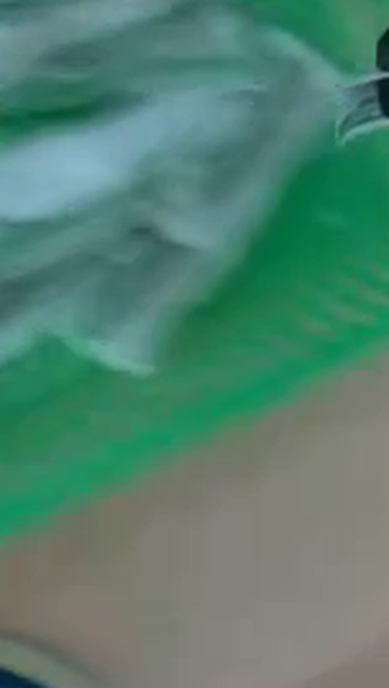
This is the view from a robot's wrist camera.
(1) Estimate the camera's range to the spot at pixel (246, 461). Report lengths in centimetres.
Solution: 20.4 cm
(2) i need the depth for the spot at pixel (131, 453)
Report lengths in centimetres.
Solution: 14.9 cm
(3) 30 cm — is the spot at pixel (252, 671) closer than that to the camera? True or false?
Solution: true
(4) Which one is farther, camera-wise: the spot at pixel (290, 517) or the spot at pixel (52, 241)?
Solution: the spot at pixel (290, 517)
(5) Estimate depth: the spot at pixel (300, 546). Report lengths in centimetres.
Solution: 20.7 cm
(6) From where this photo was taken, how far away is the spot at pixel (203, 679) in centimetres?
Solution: 20.9 cm
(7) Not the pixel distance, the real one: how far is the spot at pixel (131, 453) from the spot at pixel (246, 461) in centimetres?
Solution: 6.0 cm
